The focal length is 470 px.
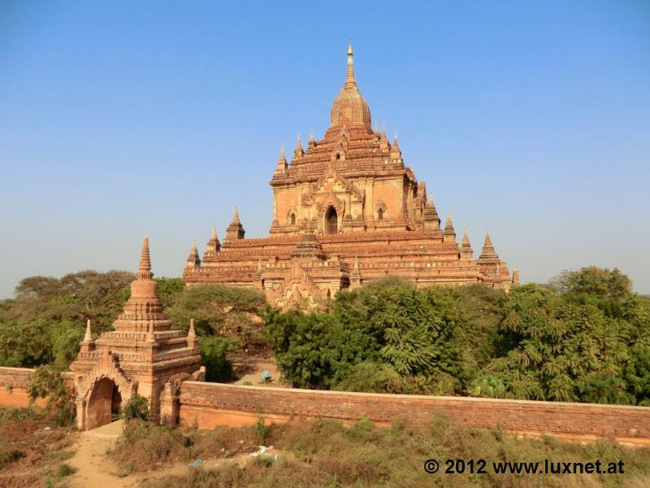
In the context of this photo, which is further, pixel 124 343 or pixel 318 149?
pixel 318 149

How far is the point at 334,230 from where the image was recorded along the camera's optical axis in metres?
43.7

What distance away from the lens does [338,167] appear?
144 ft

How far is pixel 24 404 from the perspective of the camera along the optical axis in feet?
57.2

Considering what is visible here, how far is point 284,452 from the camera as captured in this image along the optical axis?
43.8 ft

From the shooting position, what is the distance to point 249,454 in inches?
527

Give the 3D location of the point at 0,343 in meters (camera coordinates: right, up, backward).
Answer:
(-14.97, -4.59, -21.62)

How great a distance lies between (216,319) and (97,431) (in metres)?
10.7

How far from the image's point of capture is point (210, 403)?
15.4 meters

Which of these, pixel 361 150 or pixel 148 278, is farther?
pixel 361 150

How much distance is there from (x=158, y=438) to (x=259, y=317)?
16.1 metres

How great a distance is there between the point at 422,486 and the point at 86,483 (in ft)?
27.3

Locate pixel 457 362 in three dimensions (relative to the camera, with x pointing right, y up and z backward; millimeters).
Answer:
(4882, -4371, -17344)

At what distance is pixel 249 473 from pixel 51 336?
15.7 metres

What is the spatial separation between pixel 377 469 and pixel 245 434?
15.4 ft

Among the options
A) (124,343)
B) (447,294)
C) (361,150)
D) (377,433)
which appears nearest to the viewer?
(377,433)

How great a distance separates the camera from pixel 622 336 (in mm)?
16172

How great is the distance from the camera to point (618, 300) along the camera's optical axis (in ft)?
67.3

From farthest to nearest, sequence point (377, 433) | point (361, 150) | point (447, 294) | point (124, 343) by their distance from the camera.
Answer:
point (361, 150), point (447, 294), point (124, 343), point (377, 433)

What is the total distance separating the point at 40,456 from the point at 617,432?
1583 centimetres

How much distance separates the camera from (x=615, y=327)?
53.4ft

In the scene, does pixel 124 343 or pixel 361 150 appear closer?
pixel 124 343

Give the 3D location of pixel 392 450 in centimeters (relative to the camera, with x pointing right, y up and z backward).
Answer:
(174, -536, -1215)
